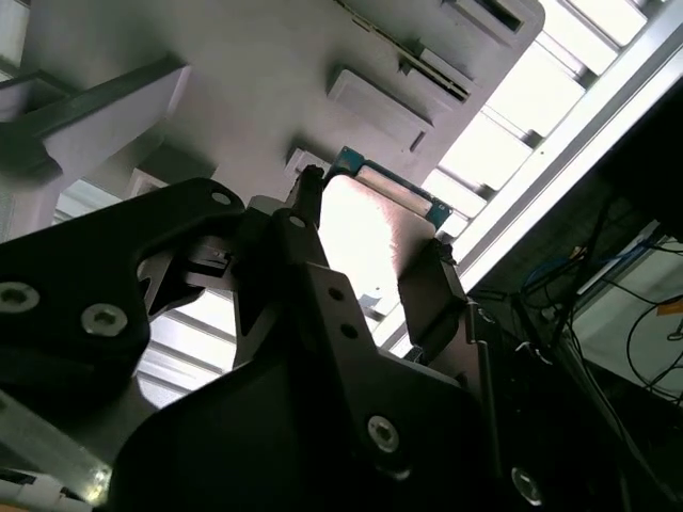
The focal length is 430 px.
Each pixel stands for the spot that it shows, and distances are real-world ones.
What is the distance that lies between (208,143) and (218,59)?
1.81 inches

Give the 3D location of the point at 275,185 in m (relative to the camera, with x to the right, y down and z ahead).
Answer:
(-0.038, -0.041, 0.254)

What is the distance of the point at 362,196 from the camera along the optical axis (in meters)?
0.138

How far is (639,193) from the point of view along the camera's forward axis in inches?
39.86

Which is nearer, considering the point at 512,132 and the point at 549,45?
the point at 549,45

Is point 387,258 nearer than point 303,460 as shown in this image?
No

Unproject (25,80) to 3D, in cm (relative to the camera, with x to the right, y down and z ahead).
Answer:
(-15.5, -8.5, 20.6)

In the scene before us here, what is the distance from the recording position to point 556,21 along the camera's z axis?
210 millimetres

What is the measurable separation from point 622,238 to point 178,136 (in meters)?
1.207

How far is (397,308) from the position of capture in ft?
1.028

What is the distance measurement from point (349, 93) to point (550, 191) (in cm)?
14.0

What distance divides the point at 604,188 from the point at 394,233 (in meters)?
1.228

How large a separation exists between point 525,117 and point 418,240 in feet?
0.452

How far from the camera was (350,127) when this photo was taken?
233mm

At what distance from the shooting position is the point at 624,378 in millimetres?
1366

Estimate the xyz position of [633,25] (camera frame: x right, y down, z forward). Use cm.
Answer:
(14.7, -11.5, 21.0)

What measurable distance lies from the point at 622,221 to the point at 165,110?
1.281m

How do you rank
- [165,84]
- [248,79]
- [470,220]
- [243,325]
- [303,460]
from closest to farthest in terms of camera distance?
[303,460] → [243,325] → [165,84] → [248,79] → [470,220]

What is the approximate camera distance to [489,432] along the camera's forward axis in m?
0.074

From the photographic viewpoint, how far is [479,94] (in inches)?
8.76

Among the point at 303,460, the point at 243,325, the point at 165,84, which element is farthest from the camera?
the point at 165,84

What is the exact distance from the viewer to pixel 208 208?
100mm

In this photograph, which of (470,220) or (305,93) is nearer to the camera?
(305,93)
